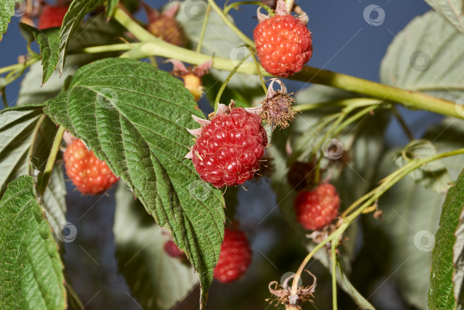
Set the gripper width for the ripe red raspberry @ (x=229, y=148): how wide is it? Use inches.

Something like 0.8 inches.

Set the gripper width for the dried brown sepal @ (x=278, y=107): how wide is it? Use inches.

Something like 0.4 inches.

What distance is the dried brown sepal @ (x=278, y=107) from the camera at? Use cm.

16.4 centimeters.

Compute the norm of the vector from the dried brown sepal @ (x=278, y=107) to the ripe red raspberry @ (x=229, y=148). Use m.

About 0.020 meters, straight-line.

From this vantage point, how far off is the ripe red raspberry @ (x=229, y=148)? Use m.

I'd say 0.152 meters.

